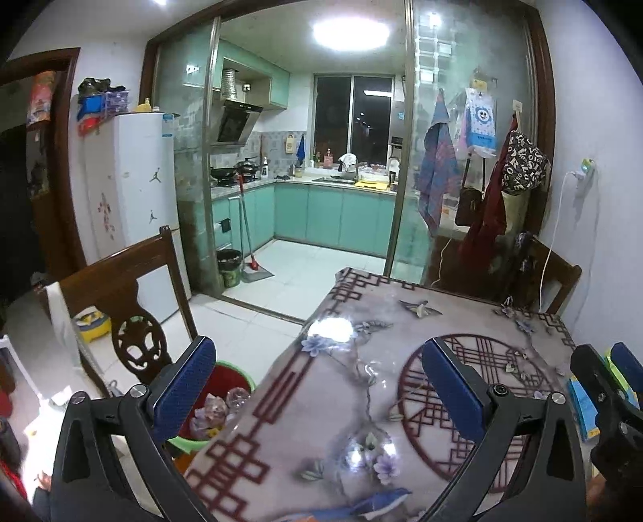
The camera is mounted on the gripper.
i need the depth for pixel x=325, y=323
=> 59 cm
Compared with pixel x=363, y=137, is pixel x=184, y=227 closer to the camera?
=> Yes
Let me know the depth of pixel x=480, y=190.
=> 96 cm
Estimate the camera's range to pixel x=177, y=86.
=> 129 cm
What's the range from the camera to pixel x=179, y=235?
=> 163 cm
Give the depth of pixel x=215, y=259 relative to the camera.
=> 180 cm
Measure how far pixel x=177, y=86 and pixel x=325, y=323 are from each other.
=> 198 cm
